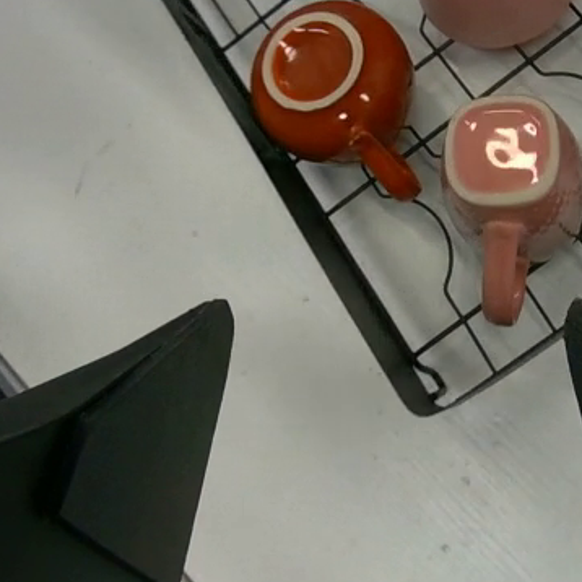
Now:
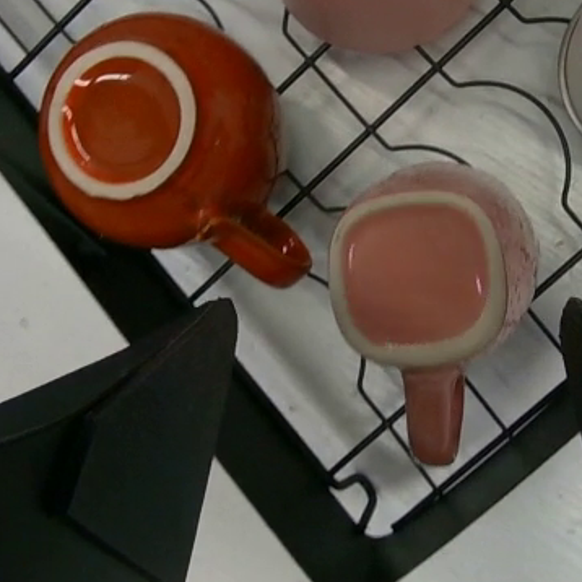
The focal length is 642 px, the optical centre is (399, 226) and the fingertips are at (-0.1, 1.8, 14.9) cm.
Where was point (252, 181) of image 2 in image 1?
[388, 121]
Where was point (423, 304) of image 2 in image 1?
[504, 166]
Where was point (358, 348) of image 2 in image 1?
[455, 209]
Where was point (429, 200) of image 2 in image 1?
[515, 103]
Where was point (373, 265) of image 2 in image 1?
[472, 141]
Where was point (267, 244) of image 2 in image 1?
[394, 161]
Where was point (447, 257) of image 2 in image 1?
[523, 137]
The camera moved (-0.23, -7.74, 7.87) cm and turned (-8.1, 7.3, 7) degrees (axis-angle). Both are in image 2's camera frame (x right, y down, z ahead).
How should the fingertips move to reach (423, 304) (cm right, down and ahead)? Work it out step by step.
Match in image 1: (504, 166)
Lens distortion: small
With the camera's turn undone = (504, 166) rotated by (8.1, -7.3, -7) degrees = (409, 66)
Disparity in y = 66 - 304 = -238 px
Pixels from centre = 66 - 226 = -160 px
Depth = (focal length * move down - pixels from centre * move ahead) / disparity = (642 * (-7.74) - (-160) * 7.87) / (-238) = (-4969.08 - (-1259.2)) / (-238) = -3709.88 / (-238) = 15.6 cm
Right of the camera = (x - centre x) * depth / focal length = (423 - 399) * 15.6 / 642 = 0.6 cm
Down from the camera = (y - centre y) * depth / focal length = (304 - 226) * 15.6 / 642 = 1.9 cm
Offset = (right, down, depth) - fingertips = (0.6, 1.9, 15.6) - (-0.1, 1.8, 14.9) = (0.7, 0.1, 0.7) cm
Between the fingers? yes
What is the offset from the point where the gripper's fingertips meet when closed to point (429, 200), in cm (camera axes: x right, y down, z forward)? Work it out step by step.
Match in image 1: (515, 103)
Lens distortion: small
With the camera's turn undone = (515, 103) rotated by (8.1, -7.3, -7) degrees = (413, -1)
Disparity in y = -1 - 200 = -201 px
Pixels from centre = -1 - 226 = -227 px
Depth = (focal length * move down - pixels from centre * move ahead) / disparity = (642 * (-7.74) - (-227) * 7.87) / (-201) = (-4969.08 - (-1786.49)) / (-201) = -3182.59 / (-201) = 15.8 cm
Right of the camera = (x - centre x) * depth / focal length = (429 - 399) * 15.8 / 642 = 0.7 cm
Down from the camera = (y - centre y) * depth / focal length = (200 - 226) * 15.8 / 642 = -0.6 cm
Offset = (right, down, depth) - fingertips = (0.7, -0.6, 15.8) - (-0.1, 1.8, 14.9) = (0.8, -2.4, 0.9) cm
Between the fingers? no
